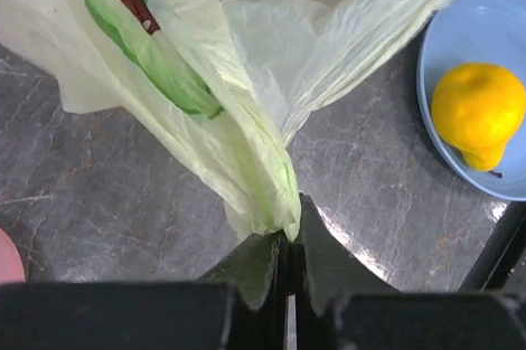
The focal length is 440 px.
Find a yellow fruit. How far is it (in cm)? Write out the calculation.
Location: (478, 109)
Edges: (455, 147), (500, 67)
Apparent span = √((500 - 455)² + (147 - 67)²) = 92 px
Real span ≈ 7.0 cm
Depth = focal length × real span / apparent span = 440 × 7.0 / 92 = 33.5 cm
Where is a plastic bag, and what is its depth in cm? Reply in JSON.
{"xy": [197, 76], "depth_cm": 11.8}
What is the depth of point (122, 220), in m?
0.289
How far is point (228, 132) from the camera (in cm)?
11.9
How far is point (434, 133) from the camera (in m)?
0.352
